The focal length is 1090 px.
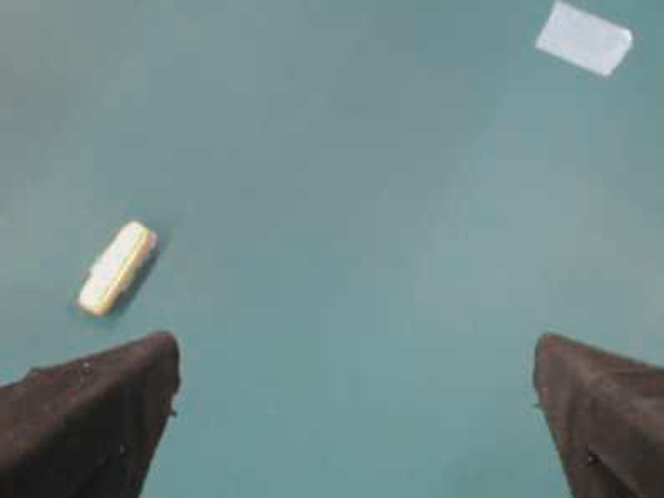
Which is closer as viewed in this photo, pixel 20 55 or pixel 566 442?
pixel 566 442

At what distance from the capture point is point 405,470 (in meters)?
0.285

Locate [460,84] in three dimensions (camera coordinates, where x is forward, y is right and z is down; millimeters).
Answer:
(321, 38, -48)

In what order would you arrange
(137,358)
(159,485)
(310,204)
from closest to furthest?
1. (137,358)
2. (159,485)
3. (310,204)

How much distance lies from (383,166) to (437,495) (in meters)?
0.093

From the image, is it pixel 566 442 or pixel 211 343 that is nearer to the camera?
pixel 566 442

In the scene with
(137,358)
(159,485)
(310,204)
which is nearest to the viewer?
(137,358)

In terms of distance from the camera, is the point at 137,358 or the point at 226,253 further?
the point at 226,253

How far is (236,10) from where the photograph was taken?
31.3cm

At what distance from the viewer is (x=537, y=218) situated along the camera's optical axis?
0.314m

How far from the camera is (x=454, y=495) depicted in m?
0.286

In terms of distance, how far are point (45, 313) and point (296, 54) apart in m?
0.101

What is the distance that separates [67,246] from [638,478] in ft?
0.663

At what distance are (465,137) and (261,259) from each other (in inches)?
2.80

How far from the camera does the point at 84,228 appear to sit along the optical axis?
286 millimetres

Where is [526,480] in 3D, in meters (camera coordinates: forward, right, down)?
(0.291, 0.053, 0.063)

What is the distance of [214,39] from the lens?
309 millimetres

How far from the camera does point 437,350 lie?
29.6 centimetres

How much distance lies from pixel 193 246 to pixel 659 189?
14.0cm

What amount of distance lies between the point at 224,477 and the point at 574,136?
0.144 metres

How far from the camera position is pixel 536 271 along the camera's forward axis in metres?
0.309

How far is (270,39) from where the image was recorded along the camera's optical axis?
31.2 cm

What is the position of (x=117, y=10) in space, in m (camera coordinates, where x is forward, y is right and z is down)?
(0.305, -0.059, -0.065)
